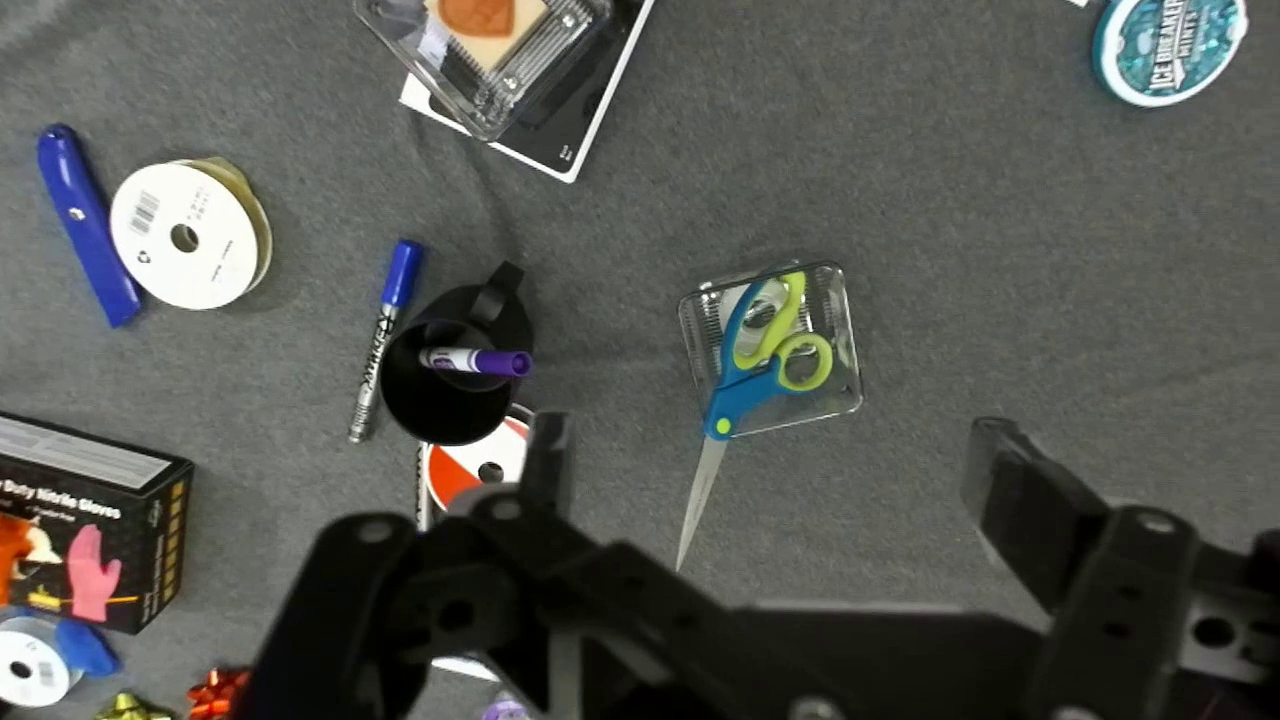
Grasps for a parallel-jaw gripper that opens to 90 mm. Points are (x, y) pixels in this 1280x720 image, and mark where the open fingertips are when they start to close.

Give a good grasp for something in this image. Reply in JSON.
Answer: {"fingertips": [[422, 306], [505, 429]]}

